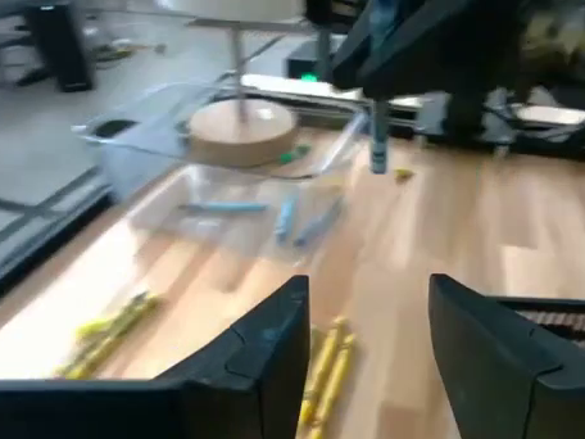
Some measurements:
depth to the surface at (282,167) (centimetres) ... 52.9
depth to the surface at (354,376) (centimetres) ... 28.9
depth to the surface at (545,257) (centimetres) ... 37.2
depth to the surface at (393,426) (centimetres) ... 25.8
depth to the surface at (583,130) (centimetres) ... 49.6
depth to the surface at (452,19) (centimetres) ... 16.3
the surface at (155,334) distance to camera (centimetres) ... 33.0
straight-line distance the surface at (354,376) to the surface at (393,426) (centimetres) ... 4.3
